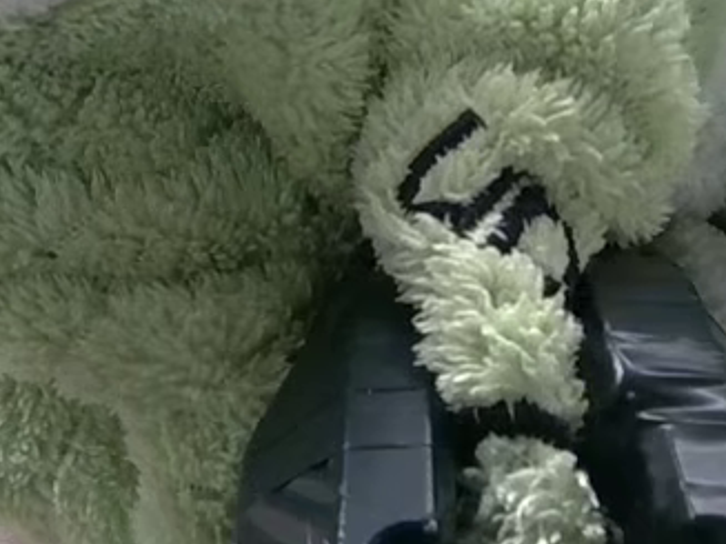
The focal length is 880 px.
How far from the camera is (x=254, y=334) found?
3.11 inches

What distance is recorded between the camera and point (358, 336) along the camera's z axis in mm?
67

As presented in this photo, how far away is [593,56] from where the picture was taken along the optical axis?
68 millimetres

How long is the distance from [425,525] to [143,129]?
0.04 m

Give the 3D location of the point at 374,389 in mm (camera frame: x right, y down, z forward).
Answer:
(1, 8, 63)

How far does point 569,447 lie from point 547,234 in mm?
16

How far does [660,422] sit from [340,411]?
2.2cm

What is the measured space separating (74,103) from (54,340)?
2.1 cm

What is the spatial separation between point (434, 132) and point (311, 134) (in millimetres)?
11

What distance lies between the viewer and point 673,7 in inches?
2.74

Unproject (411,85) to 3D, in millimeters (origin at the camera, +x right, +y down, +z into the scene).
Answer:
(4, -16, 72)

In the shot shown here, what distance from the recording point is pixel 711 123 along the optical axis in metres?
0.08

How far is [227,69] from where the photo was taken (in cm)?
7.2

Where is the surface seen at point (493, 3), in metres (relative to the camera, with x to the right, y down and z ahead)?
(0.011, -0.022, 0.070)

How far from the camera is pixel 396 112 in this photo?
7.3cm

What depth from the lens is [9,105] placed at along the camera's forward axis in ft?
0.22

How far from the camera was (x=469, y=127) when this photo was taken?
0.227 feet
